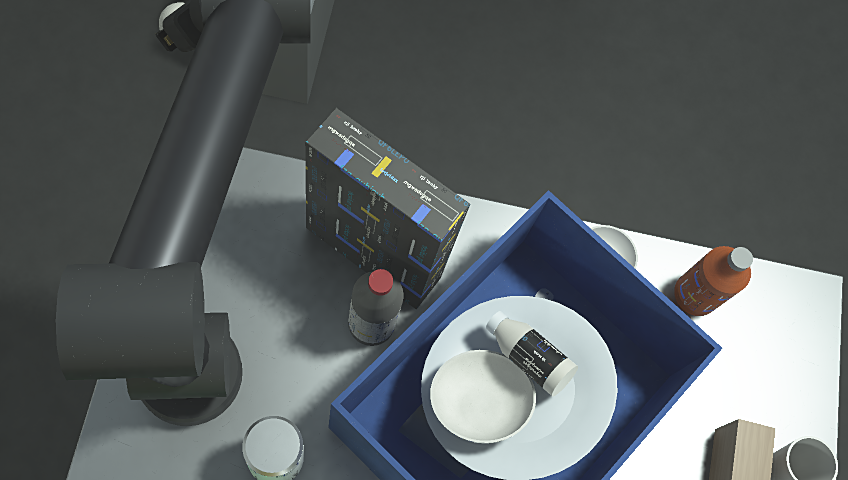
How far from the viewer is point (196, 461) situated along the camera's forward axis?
129.5 cm

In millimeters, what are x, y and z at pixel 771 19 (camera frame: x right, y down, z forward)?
(957, -607, 2709)

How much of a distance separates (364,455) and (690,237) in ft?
4.694

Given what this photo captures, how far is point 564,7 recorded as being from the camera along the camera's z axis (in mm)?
2649

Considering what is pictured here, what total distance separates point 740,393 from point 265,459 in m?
0.682

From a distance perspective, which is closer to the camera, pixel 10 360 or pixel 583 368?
pixel 583 368

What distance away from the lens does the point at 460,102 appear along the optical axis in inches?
99.01

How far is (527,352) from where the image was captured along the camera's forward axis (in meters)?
1.223

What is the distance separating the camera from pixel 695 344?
50.38 inches

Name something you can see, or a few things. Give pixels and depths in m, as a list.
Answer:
- bottle [375,307]: 1.233 m
- bowl [482,396]: 1.267 m

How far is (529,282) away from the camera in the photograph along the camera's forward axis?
4.690 ft

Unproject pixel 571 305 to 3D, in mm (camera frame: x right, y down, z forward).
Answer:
(214, 95, 1424)

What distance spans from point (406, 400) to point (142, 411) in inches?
13.91

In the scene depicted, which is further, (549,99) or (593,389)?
(549,99)

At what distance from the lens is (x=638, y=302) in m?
1.316

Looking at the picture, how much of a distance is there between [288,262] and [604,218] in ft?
4.028

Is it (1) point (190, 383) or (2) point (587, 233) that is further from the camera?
(2) point (587, 233)

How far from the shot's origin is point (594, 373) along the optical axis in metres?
1.258
